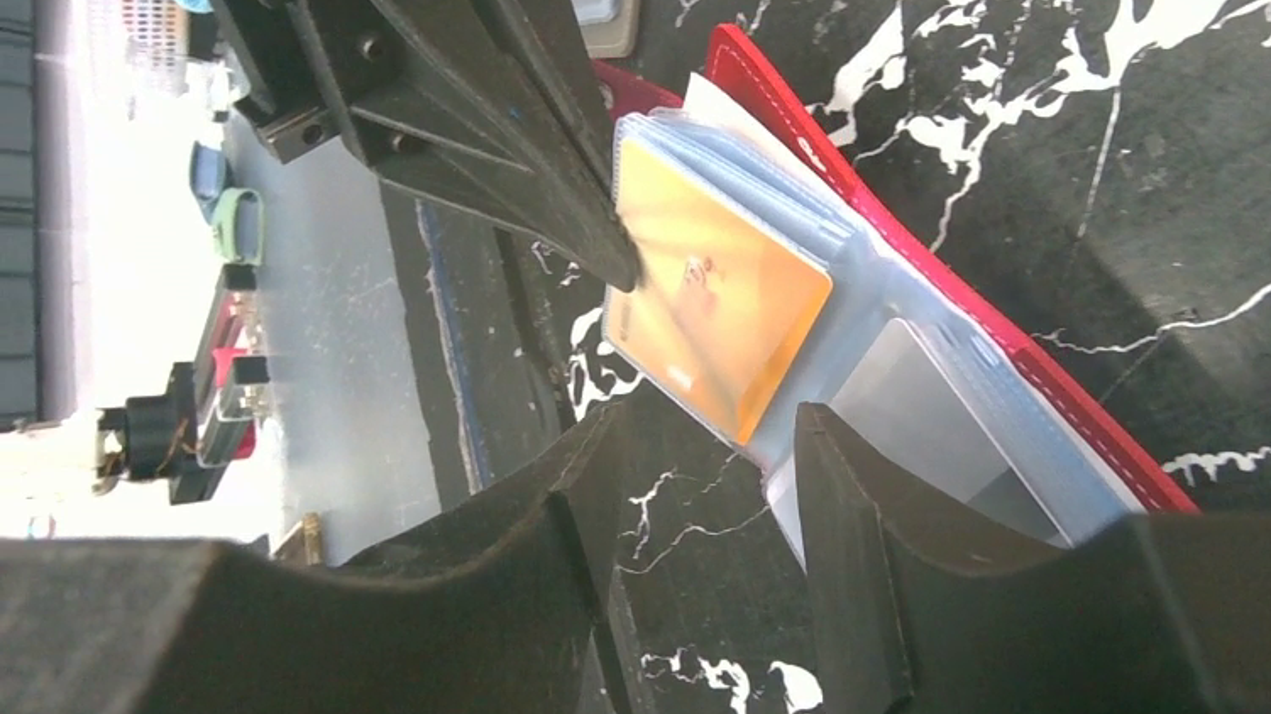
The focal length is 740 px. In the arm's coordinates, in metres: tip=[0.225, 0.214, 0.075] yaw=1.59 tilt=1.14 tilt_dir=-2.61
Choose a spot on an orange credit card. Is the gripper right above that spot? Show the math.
Orange credit card: at (720, 291)
Going straight down, the gripper lands at: (888, 402)
Error right in the picture ≈ -0.007 m
Error up in the picture ≈ 0.027 m
Picture right, in the arm's axes = (cos(yaw), sin(yaw)) = (cos(1.59), sin(1.59)) = (-0.019, 1.000)
Picture up, in the arm's axes = (-sin(yaw), cos(yaw)) = (-1.000, -0.019)
Move = error right * picture right + error up * picture up = -0.007 * (-0.019, 1.000) + 0.027 * (-1.000, -0.019) = (-0.027, -0.008) m
New position = tip + move = (0.225, 0.214) + (-0.027, -0.008) = (0.198, 0.206) m
Length of the move = sqrt((-0.027)^2 + (-0.008)^2) = 0.028 m
Lined up (within 0.02 m)? 0.028 >= 0.02, so no
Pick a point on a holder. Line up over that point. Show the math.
Holder: at (1016, 367)
Going straight down, the gripper lands at: (888, 402)
Error right in the picture ≈ 0.053 m
Error up in the picture ≈ 0.010 m
Picture right, in the arm's axes = (cos(yaw), sin(yaw)) = (cos(1.59), sin(1.59)) = (-0.019, 1.000)
Picture up, in the arm's axes = (-sin(yaw), cos(yaw)) = (-1.000, -0.019)
Move = error right * picture right + error up * picture up = 0.053 * (-0.019, 1.000) + 0.010 * (-1.000, -0.019) = (-0.011, 0.053) m
New position = tip + move = (0.225, 0.214) + (-0.011, 0.053) = (0.214, 0.267) m
Length of the move = sqrt((-0.011)^2 + 0.053^2) = 0.054 m
Already lined up (within 0.02 m)? 0.054 >= 0.02, so no
